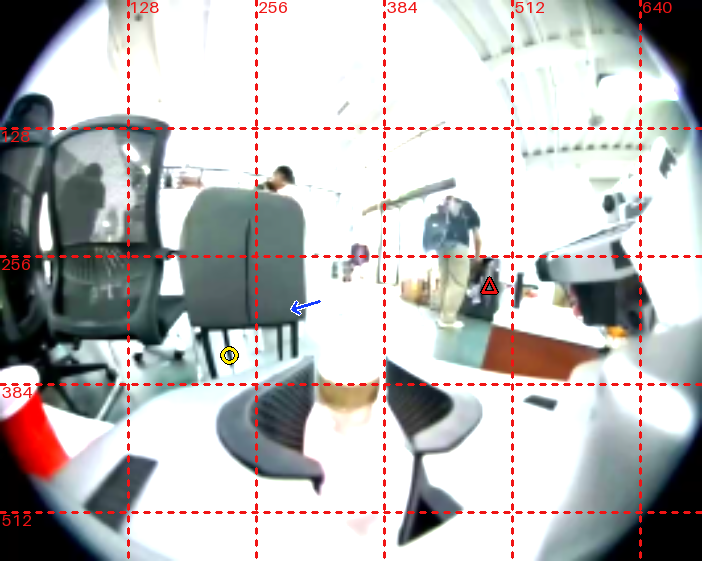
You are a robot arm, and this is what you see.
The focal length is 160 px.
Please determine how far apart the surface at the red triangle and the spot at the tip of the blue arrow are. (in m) Around 2.45 m.
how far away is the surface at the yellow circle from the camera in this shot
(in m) Maybe 0.80 m.
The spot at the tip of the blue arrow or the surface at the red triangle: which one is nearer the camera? It's the spot at the tip of the blue arrow.
